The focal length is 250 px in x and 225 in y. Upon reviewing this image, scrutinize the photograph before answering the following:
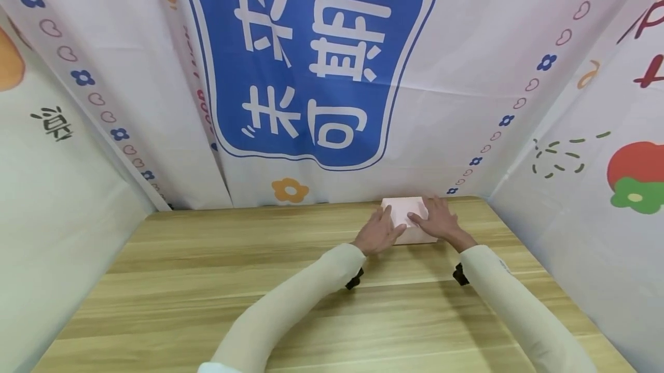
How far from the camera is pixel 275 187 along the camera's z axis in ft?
2.291

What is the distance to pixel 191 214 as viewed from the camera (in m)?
0.712

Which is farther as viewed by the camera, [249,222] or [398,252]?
[249,222]

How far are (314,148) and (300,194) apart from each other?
0.179 metres

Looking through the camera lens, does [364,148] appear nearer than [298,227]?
Yes

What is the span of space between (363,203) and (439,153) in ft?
0.882

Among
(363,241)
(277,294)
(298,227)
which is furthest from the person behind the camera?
(298,227)

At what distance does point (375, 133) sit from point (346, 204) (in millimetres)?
275

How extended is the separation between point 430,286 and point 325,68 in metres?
0.536

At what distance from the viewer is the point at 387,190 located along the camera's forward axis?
2.376 ft

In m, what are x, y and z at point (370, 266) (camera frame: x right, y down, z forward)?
(0.070, 0.205, 0.576)

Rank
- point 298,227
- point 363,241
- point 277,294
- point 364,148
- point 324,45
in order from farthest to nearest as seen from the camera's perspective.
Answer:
point 298,227 > point 364,148 > point 363,241 > point 324,45 > point 277,294

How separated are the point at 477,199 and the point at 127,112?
3.091ft

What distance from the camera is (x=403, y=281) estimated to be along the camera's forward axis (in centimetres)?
54.7

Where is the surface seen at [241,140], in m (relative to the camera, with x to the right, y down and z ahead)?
(-0.236, -0.124, 0.596)

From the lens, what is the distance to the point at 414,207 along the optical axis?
65.2cm

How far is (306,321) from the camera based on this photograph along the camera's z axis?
47.3 cm

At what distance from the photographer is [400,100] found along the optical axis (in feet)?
1.687

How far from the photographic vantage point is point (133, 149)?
1.995 feet

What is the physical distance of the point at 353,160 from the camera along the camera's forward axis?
2.004 ft

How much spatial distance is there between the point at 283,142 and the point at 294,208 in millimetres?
232

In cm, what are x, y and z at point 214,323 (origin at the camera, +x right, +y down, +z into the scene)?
(-23.3, 28.3, 46.5)
